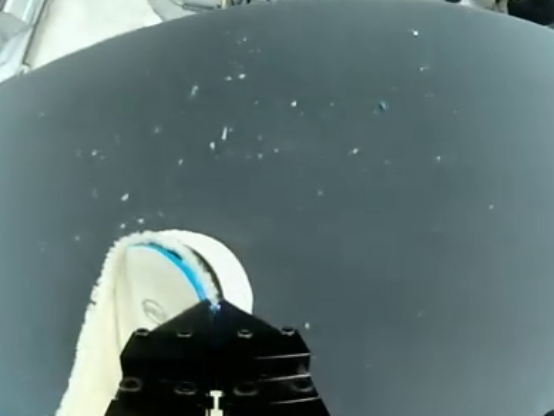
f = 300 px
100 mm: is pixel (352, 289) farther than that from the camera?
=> yes
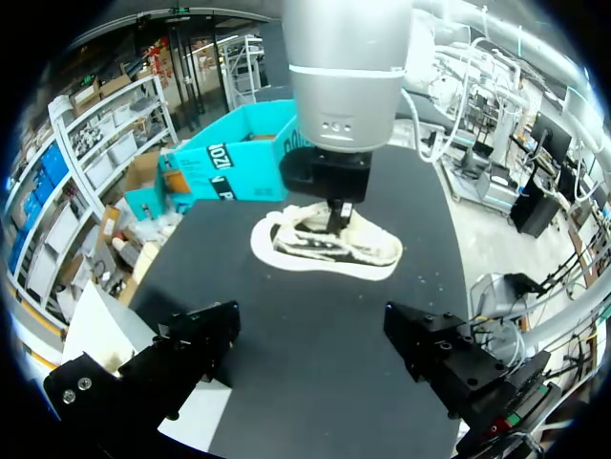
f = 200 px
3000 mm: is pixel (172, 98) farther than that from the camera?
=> no
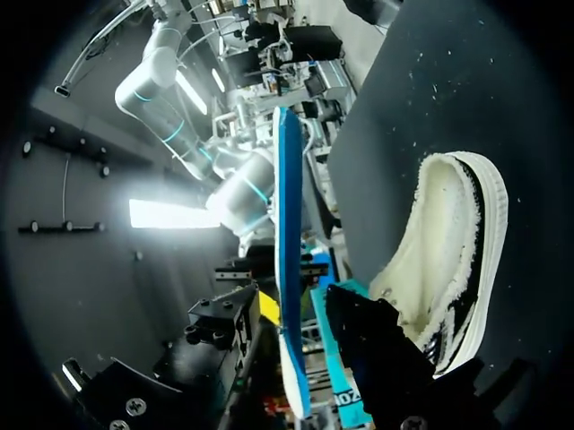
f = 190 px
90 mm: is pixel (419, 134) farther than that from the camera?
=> yes
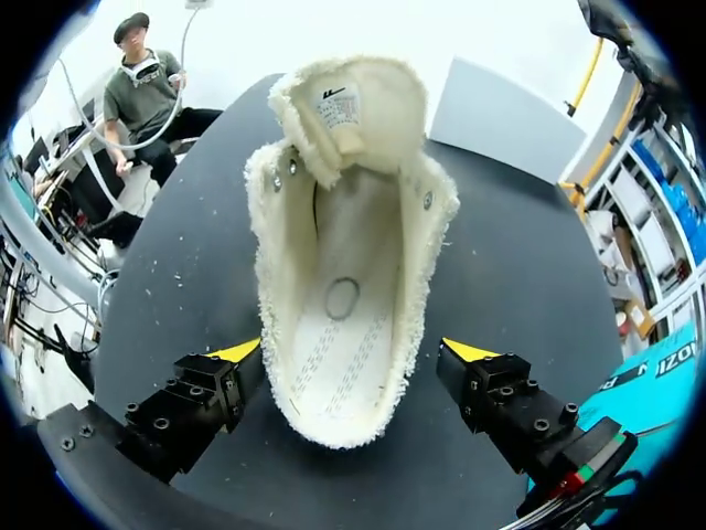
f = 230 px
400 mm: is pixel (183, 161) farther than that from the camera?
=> no
